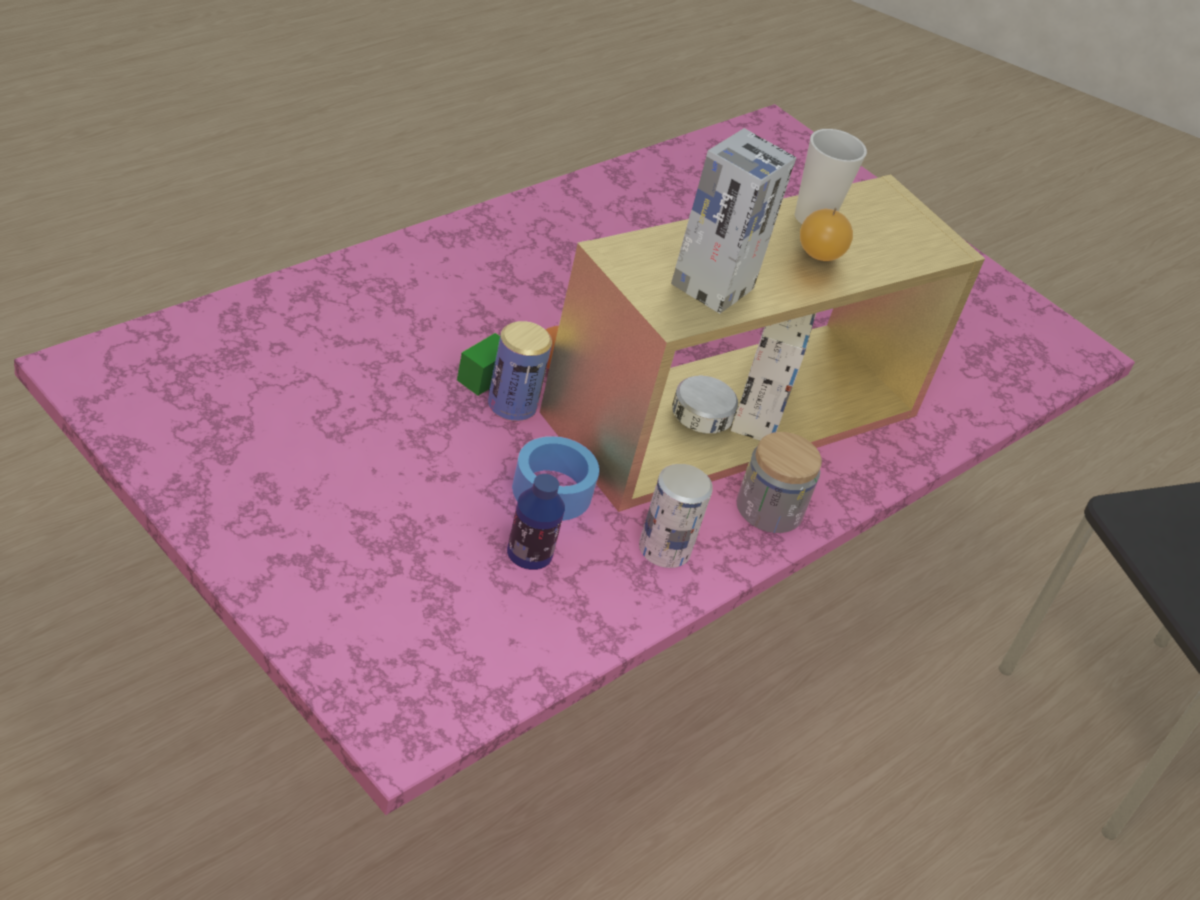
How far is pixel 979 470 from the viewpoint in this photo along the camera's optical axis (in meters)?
3.605

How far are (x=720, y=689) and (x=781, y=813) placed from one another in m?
0.276

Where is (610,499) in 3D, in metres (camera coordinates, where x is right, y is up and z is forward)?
(0.013, -0.063, 2.053)

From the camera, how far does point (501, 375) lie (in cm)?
208.4

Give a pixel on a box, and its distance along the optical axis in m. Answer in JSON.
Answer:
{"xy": [772, 377], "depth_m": 2.099}

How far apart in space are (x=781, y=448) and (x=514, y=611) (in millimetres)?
404

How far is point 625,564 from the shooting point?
1.980 metres

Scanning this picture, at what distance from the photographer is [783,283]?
198.7 cm

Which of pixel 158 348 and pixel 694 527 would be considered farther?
pixel 158 348

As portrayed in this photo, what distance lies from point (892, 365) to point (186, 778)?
1.316 metres

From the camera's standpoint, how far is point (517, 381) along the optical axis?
2.078 metres

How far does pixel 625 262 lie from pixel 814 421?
41.8cm

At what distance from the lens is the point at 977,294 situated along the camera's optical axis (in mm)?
2554

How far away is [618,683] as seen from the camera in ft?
9.725

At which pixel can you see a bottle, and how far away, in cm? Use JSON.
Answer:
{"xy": [536, 524], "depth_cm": 189.1}

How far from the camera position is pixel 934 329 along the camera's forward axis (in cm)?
220.2

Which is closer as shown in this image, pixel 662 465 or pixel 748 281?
pixel 748 281

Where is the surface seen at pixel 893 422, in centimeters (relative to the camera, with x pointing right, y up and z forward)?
(41.2, 3.9, 227.8)

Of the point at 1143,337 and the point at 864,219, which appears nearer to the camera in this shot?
the point at 864,219
